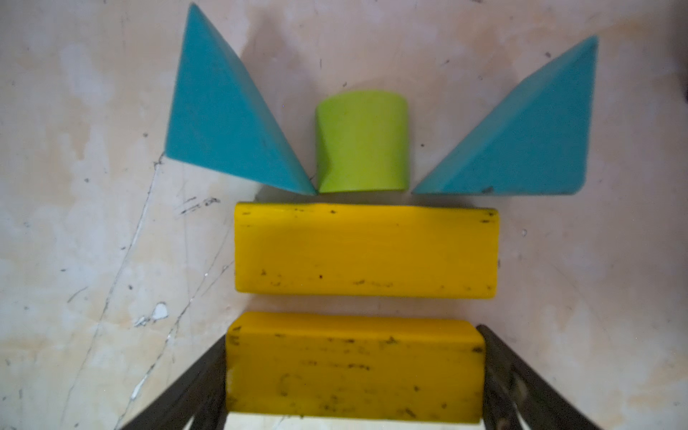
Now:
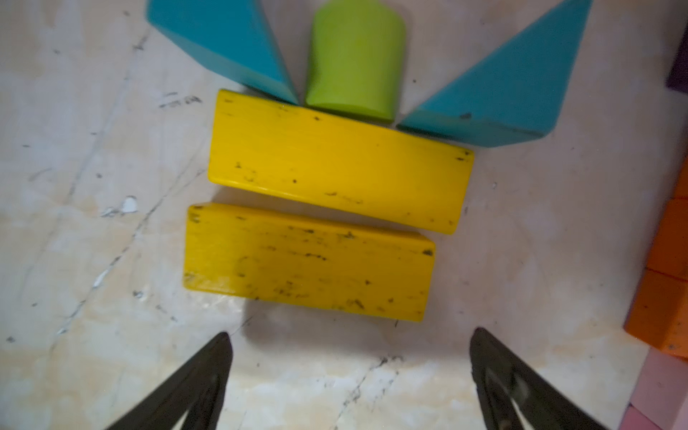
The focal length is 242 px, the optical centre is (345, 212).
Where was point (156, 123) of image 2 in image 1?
[179, 228]
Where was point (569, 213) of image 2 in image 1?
[612, 249]
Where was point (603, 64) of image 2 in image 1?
[615, 93]
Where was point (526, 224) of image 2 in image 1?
[567, 267]
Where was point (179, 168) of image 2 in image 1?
[204, 267]
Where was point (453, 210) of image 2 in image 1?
[487, 275]
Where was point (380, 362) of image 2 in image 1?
out of view
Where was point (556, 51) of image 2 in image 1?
[570, 110]
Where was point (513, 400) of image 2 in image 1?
on the gripper
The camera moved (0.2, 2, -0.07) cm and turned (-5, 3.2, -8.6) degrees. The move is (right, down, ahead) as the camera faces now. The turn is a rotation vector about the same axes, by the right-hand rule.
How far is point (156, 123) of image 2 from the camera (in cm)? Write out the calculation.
Same point in image 1: (179, 228)
Lens distortion: small
Corrected for the turn = (179, 228) rotated by (5, -3.2, 8.6) degrees = (159, 180)
Disparity in y = 180 - 123 = 57 px
Pixels from centre = 180 - 212 = -32 px
Depth = (focal length × move down - pixels from centre × move ahead) / disparity = (242 × 2 - (-32) × (-0.07)) / 57 = (484 - 2.24) / 57 = 481.76 / 57 = 8.5 cm
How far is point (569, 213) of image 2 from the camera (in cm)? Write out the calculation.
Same point in image 1: (612, 249)
Lens distortion: small
Corrected for the turn = (612, 249) rotated by (5, -3.2, 8.6) degrees = (574, 262)
Disparity in y = 262 - 213 = 49 px
Pixels from centre = 262 - 212 = 50 px
Depth = (focal length × move down - pixels from centre × move ahead) / disparity = (242 × 2 - 50 × (-0.07)) / 49 = (484 - (-3.5)) / 49 = 487.5 / 49 = 9.9 cm
